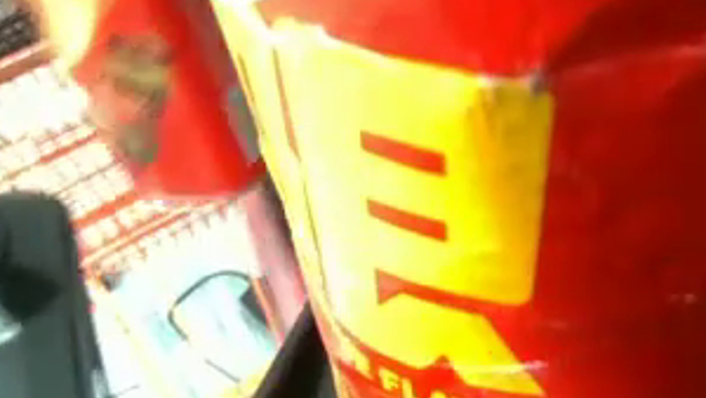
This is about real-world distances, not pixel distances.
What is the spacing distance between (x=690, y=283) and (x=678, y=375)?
0.010 meters

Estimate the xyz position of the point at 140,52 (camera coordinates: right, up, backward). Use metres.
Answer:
(-0.065, 0.045, -0.263)

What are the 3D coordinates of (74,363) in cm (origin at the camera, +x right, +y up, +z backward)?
(-16.2, -9.9, -48.4)

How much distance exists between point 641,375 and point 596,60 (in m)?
0.027

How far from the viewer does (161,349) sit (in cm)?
144.3

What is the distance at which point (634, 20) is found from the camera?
0.039m

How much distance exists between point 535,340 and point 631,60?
0.022 meters

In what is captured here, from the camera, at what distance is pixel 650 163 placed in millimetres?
43

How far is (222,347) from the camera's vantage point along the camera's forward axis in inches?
56.23

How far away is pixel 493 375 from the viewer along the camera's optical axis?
5.7cm

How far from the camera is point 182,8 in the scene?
260mm

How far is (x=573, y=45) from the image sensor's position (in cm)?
4.1

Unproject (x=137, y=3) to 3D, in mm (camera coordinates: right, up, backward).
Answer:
(-63, 58, -254)

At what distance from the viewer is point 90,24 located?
257 mm

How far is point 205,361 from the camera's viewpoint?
55.63 inches

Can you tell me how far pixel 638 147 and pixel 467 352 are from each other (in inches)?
0.84
